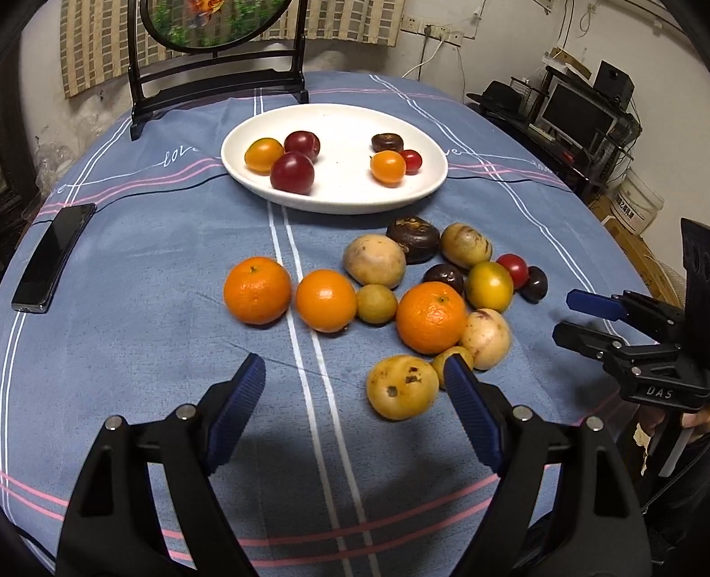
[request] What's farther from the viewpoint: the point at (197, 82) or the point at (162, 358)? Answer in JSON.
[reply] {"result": "point at (197, 82)"}
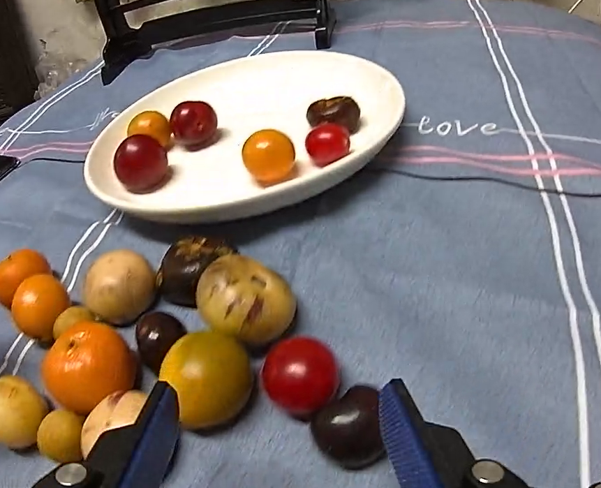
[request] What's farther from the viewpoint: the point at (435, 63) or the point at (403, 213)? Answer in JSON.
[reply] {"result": "point at (435, 63)"}
